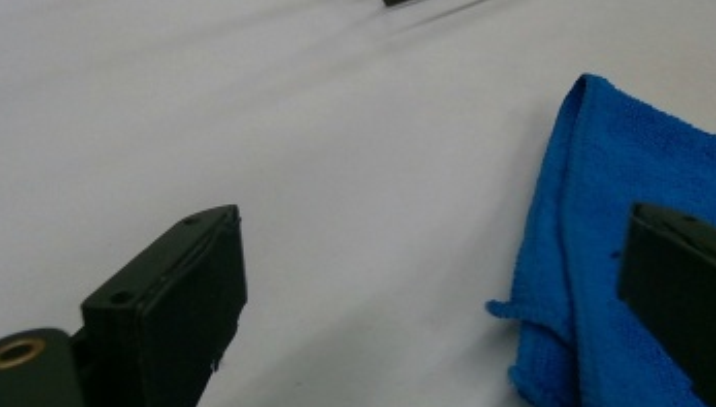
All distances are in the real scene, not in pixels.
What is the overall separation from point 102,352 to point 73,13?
23.9cm

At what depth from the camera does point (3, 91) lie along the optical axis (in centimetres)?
19.8

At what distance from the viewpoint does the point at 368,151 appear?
0.190 meters

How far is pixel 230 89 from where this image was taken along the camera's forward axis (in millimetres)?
209

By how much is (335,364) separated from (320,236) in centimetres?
4.6

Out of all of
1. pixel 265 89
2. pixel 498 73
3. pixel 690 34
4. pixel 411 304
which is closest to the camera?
pixel 411 304

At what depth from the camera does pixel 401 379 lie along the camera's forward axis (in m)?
0.133

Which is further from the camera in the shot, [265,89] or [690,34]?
[690,34]

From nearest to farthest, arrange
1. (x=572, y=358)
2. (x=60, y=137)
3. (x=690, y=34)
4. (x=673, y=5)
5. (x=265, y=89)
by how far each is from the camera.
(x=572, y=358) → (x=60, y=137) → (x=265, y=89) → (x=690, y=34) → (x=673, y=5)

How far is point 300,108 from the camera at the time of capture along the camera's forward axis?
0.204 meters

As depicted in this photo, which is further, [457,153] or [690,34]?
[690,34]

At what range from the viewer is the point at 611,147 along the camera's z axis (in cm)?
18.9

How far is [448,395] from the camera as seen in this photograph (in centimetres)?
13.1

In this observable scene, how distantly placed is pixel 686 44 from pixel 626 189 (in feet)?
0.524

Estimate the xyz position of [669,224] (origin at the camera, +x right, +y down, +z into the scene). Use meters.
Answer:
(0.056, 0.004, 0.078)

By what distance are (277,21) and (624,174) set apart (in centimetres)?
19.1

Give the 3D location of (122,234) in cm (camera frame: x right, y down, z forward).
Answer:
(-8.1, 1.1, 15.8)

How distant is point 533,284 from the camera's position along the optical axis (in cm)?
14.8

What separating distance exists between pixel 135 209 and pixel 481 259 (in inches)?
4.99

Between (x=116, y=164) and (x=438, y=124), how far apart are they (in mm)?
135

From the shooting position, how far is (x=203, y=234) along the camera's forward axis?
0.274 ft

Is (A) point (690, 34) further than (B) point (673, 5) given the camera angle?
No

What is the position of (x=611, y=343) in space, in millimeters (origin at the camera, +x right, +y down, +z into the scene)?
(70, 39, 119)
